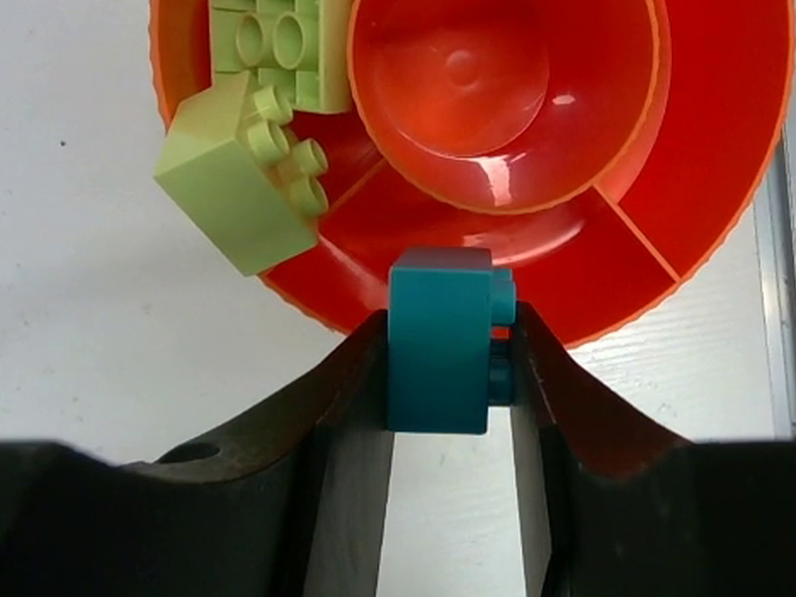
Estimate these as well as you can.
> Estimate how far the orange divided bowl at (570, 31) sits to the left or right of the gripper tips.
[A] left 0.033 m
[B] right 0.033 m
B
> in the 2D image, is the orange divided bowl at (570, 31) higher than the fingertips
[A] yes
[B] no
A
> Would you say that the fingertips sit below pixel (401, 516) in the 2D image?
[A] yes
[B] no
B
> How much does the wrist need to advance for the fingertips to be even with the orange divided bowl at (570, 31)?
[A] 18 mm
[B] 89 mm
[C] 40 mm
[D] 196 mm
B
